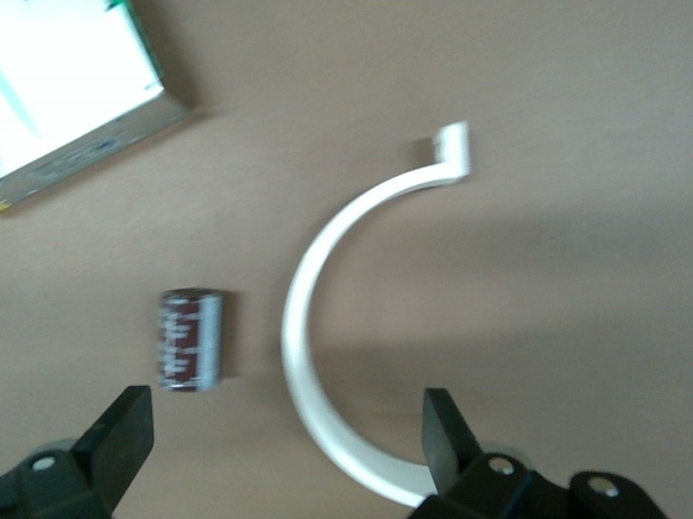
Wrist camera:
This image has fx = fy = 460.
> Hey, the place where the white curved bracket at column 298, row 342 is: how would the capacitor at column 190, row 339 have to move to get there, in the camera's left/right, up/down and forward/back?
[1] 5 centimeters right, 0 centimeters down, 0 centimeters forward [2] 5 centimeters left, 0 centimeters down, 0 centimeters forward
1
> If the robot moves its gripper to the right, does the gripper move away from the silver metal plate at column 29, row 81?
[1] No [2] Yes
2
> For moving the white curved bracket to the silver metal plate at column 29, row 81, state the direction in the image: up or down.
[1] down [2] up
2
